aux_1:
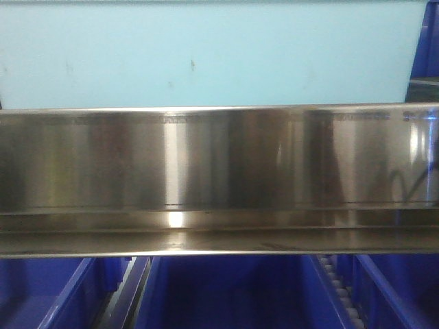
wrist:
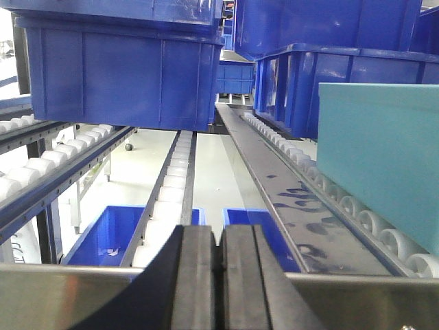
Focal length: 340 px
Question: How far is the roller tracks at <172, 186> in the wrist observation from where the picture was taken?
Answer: 14.5 inches

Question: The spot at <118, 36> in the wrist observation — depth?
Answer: 22.0 inches

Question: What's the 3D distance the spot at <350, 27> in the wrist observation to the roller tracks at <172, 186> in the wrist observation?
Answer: 23.1 inches

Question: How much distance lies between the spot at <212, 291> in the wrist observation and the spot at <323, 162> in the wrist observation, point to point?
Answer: 13.6 inches

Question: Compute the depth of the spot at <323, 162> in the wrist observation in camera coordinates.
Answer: 15.7 inches

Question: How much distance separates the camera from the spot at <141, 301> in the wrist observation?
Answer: 2.8 inches

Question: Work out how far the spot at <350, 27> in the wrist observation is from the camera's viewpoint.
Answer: 29.0 inches

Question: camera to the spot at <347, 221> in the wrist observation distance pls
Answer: 11.2 inches

